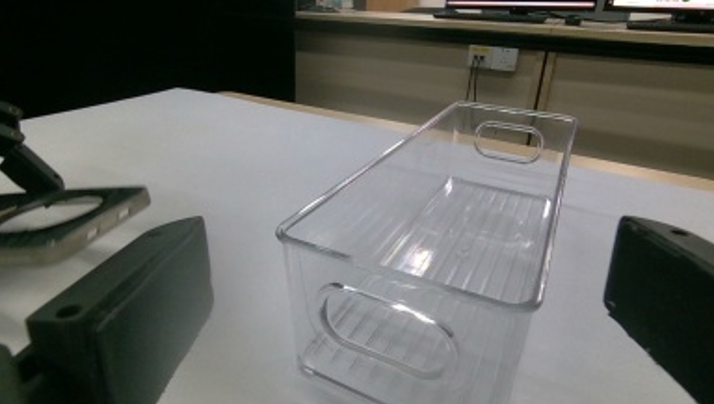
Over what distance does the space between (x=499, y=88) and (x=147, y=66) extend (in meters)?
1.19

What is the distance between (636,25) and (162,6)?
5.105 ft

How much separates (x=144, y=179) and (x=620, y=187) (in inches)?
17.30

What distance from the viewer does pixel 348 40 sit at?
1667mm

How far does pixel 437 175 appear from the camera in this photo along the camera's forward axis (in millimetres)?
343

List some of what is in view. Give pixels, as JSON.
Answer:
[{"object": "phone case", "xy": [58, 218]}, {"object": "clear plastic bin", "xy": [378, 323]}]

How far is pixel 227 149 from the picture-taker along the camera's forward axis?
44.7cm

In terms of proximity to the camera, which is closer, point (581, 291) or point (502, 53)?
point (581, 291)

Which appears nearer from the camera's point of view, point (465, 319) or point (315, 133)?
point (465, 319)

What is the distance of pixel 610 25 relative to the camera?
1.37 metres

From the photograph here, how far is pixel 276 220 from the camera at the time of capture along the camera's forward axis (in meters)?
0.31

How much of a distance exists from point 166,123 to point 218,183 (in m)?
0.22

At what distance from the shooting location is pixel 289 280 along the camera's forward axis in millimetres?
166

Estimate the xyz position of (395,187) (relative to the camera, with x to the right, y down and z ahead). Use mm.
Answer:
(25, -9, 257)

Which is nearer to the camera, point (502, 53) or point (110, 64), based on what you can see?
point (110, 64)

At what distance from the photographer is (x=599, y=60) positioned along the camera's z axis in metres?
1.28

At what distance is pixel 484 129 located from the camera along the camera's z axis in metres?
0.35

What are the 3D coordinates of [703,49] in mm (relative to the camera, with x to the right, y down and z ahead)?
(777, -342, 871)
